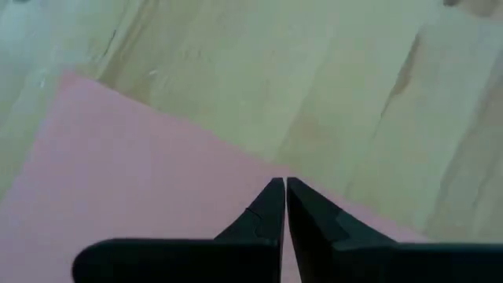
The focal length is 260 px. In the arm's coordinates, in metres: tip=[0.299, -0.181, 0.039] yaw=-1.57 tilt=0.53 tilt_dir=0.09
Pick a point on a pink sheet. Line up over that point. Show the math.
Pink sheet: at (196, 181)
Spot straight below the gripper: (275, 189)
Gap right in the picture ≈ -0.048 m
Gap up in the picture ≈ 0.005 m
Picture right, in the arm's axes = (cos(yaw), sin(yaw)) = (cos(-1.57), sin(-1.57)) = (0.001, -1.000)
Picture up, in the arm's axes = (-sin(yaw), cos(yaw)) = (1.000, 0.001)
Move = gap right × picture right + gap up × picture up = -0.048 × (0.001, -1.000) + 0.005 × (1.000, 0.001) = (0.005, 0.048) m
Goal = tip + move = (0.299, -0.181) + (0.005, 0.048) = (0.304, -0.133) m
Length of the move = √(0.005² + 0.048²) = 0.048 m
Lined up before the move (within 0.02 m)? 0.048 ≥ 0.02, so no
